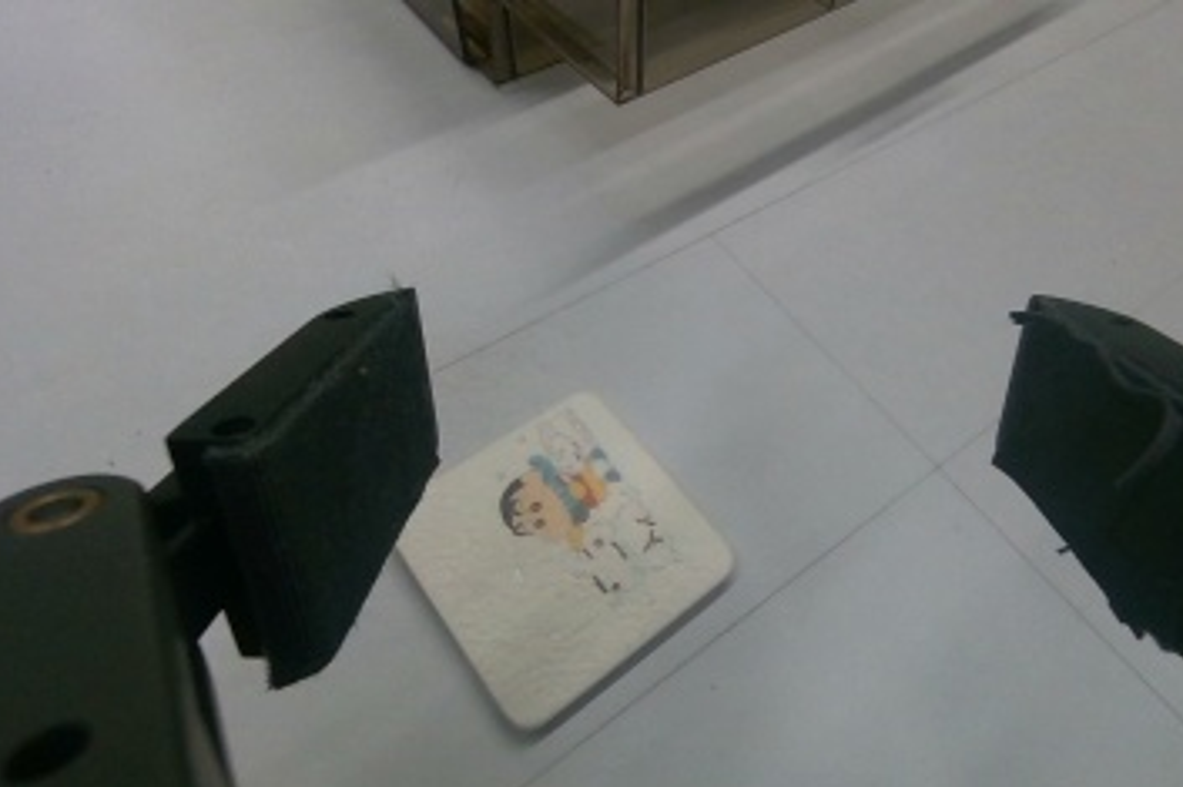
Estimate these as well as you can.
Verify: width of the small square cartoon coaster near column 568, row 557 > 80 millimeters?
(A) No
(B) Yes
(A)
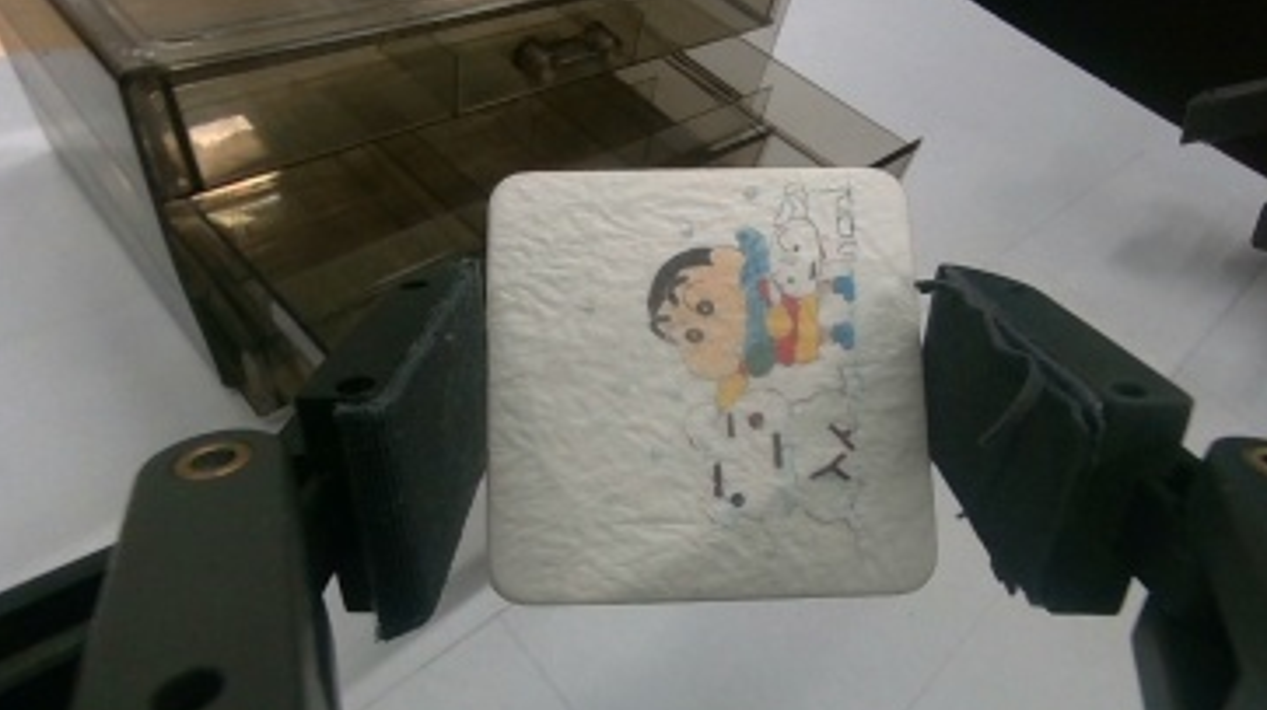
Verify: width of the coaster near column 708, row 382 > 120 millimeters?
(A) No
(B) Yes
(A)
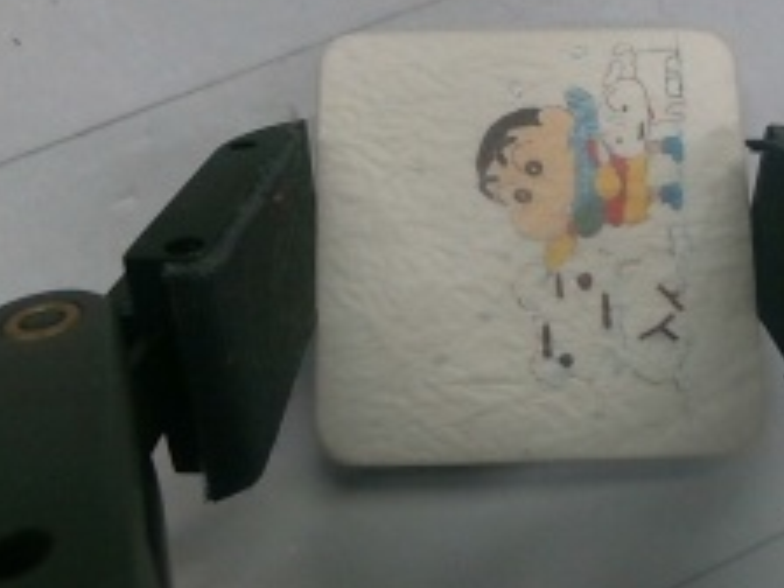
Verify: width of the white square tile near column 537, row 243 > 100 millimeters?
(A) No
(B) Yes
(A)
